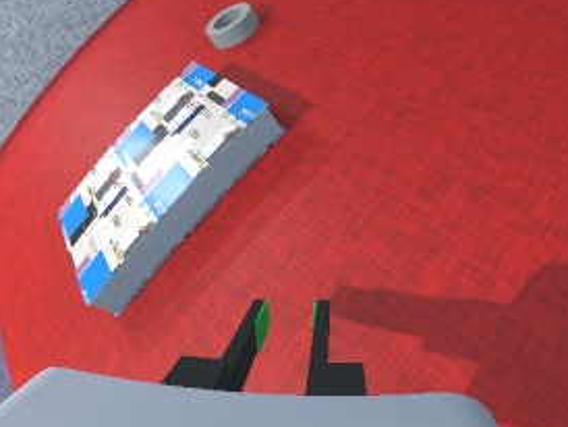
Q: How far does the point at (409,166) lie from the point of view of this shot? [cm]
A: 20.9 cm.
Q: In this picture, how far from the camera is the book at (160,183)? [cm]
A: 25.8 cm.
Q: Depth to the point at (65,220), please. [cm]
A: 30.3 cm.
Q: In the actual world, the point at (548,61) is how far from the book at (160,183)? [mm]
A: 268 mm.
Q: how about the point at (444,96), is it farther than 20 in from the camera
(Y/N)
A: N.
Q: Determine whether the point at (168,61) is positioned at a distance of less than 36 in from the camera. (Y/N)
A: Y.
